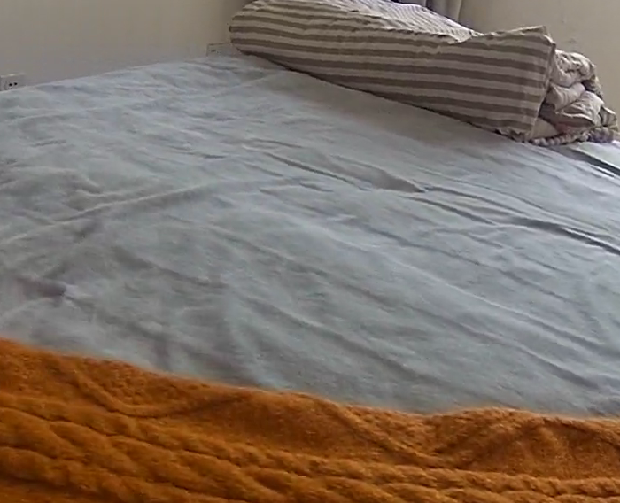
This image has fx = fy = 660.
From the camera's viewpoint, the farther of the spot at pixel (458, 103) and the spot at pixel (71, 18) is the spot at pixel (71, 18).
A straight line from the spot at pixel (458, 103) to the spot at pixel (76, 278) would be 70.2 centimetres long.
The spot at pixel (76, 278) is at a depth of 34.2 centimetres.
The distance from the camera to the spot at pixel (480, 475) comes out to 23.9 centimetres.
